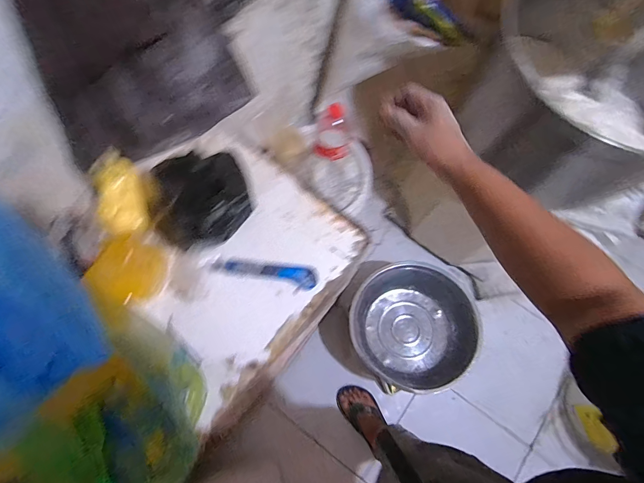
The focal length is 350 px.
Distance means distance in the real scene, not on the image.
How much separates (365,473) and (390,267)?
2.221 ft

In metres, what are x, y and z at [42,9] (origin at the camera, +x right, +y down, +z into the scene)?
(-0.297, -0.247, 0.375)

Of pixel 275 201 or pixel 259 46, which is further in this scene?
pixel 259 46

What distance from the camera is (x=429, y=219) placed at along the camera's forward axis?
1302mm

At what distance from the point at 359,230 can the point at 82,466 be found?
1.677 feet

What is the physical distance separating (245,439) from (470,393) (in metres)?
0.791

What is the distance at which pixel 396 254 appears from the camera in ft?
4.386

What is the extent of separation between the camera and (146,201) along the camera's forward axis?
1.807 feet

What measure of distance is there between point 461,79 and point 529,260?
65.7cm

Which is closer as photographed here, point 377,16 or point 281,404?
point 377,16

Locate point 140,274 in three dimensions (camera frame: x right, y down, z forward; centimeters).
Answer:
(-27.8, 5.1, 53.2)

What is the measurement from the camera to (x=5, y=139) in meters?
0.417

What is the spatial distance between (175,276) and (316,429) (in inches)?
33.48

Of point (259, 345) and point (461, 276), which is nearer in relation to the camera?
point (259, 345)

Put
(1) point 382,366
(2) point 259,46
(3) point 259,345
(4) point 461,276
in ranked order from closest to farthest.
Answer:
(3) point 259,345 → (2) point 259,46 → (1) point 382,366 → (4) point 461,276

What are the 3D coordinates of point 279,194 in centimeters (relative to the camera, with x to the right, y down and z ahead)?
(-7.2, -7.9, 59.1)

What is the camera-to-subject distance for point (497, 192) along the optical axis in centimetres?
36.8

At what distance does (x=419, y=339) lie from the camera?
114.0cm

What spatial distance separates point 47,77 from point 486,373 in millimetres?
1382

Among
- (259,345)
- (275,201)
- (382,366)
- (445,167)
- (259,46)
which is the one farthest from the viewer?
(382,366)

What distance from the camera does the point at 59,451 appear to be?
1.508ft

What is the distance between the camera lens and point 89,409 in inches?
18.85

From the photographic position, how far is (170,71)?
569 mm
